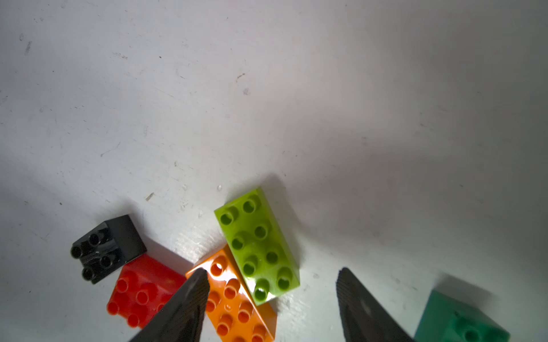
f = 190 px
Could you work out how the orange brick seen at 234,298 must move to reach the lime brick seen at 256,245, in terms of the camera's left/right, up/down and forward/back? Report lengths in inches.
right: 0.5, then up: 1.2, then forward: 0.0

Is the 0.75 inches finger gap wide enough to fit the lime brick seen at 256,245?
no

